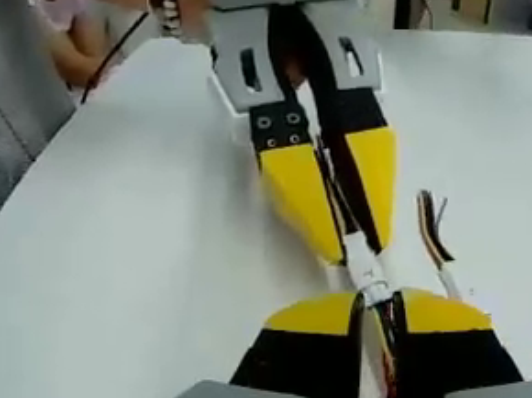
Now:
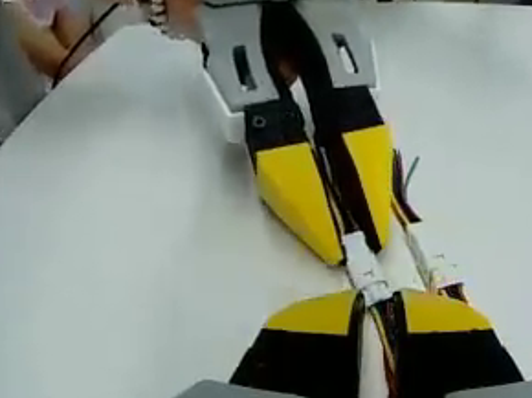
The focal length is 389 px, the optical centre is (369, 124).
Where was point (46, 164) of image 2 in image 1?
[78, 176]
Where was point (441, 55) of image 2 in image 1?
[455, 86]
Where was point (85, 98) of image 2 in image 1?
[112, 113]
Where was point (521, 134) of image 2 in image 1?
[529, 169]
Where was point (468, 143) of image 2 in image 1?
[480, 176]
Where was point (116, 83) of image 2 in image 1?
[141, 97]
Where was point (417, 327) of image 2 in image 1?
on the gripper
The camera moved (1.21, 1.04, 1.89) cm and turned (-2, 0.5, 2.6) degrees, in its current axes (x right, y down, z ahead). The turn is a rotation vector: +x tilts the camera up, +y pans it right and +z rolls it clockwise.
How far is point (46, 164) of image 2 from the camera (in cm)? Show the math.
Match in image 1: (78, 176)
Lens distortion: too large to triangulate
Depth by eye ≈ 18.1 cm
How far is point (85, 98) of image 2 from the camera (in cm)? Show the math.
Match in image 1: (112, 113)
Lens distortion: too large to triangulate
Depth by eye ≈ 27.2 cm
